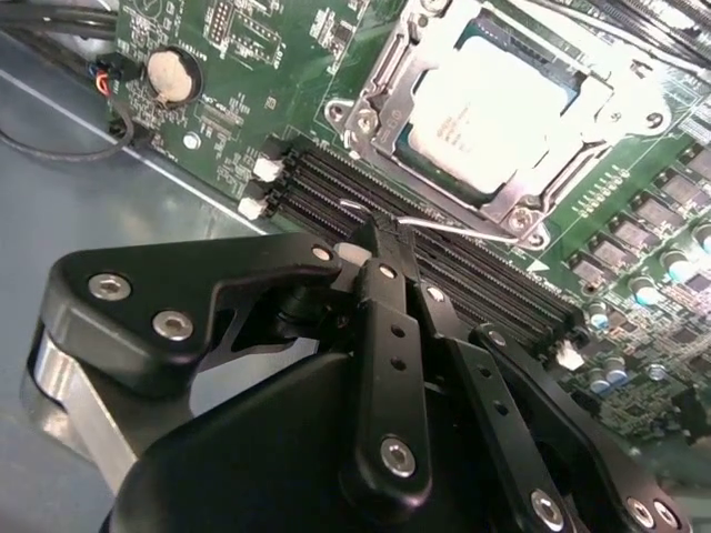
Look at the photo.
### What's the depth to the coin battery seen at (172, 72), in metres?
Seen from the camera, the coin battery seen at (172, 72) lies at a depth of 0.175 metres.

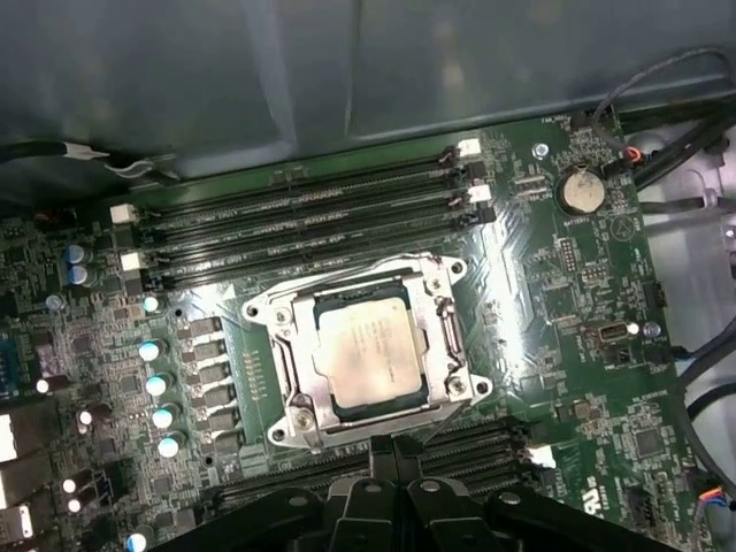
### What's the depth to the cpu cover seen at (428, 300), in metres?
Seen from the camera, the cpu cover seen at (428, 300) lies at a depth of 0.203 metres.

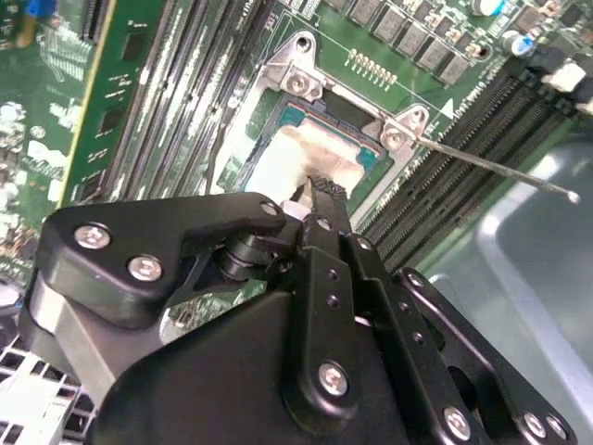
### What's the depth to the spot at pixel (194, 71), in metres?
Seen from the camera, the spot at pixel (194, 71) lies at a depth of 0.143 metres.

